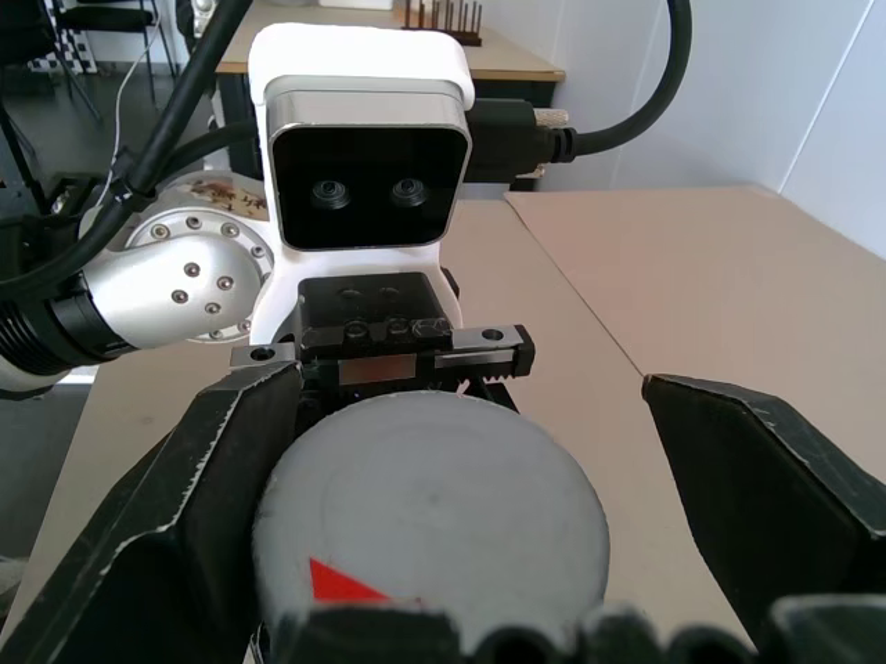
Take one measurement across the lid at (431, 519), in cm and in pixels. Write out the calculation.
Physical size: about 4.7 cm
Edge pixels: (257, 509), (607, 531)
Apparent size = sqrt((607 - 257)^2 + (531 - 509)^2) = 351 px
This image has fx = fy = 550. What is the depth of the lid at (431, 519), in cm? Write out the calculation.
Distance = focal length * physical size / apparent size = 550 * 4.7 / 351 = 7.4 cm
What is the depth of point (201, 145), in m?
0.149
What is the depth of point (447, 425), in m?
0.084
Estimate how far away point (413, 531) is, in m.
0.070
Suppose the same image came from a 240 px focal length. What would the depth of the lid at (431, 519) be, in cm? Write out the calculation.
Distance = focal length * physical size / apparent size = 240 * 4.7 / 351 = 3.2 cm
